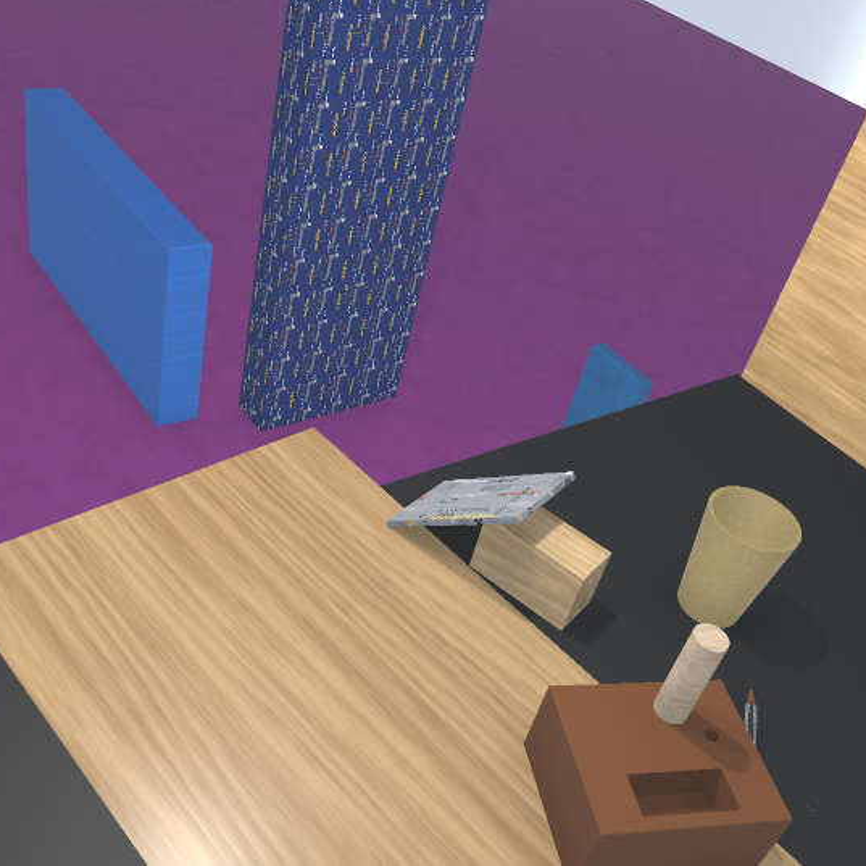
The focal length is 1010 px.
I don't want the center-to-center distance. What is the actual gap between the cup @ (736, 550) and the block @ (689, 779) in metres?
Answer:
about 0.100 m
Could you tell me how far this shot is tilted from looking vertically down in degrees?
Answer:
about 54°
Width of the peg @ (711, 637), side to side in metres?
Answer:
about 0.021 m
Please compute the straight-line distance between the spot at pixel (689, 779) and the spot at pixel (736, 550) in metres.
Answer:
about 0.177 m
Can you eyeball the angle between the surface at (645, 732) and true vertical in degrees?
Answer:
about 90°
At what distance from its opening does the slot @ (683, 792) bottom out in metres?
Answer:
about 0.023 m
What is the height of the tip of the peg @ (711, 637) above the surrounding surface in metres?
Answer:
about 0.065 m
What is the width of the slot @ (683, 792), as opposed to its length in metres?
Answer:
about 0.026 m
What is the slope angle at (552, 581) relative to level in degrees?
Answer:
about 90°
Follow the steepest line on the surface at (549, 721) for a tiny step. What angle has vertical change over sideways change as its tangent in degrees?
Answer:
about 90°
